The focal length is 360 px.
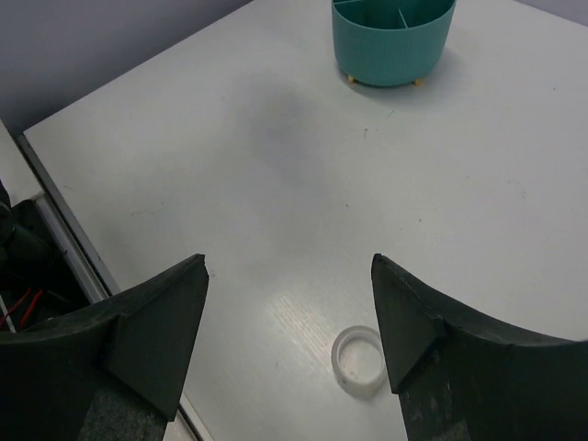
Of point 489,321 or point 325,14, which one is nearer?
point 489,321

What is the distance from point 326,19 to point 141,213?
42.9cm

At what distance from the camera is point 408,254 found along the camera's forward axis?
14.11 inches

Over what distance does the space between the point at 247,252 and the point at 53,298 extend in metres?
0.205

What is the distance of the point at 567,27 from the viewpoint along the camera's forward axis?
51.5 centimetres

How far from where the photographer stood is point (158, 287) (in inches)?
4.14

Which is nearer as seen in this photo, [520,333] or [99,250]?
[520,333]

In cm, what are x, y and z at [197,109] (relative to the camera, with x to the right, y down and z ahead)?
(-14.6, -15.2, 50.5)

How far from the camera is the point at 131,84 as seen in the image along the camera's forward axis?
554 mm

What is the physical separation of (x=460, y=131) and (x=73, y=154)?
0.507 meters

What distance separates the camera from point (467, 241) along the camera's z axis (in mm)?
359

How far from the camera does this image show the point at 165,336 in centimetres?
10.6

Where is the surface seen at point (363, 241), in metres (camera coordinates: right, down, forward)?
(0.063, 0.024, 0.372)

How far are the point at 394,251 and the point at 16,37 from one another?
1.906 feet

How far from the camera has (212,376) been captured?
319 mm

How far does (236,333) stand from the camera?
0.336 m
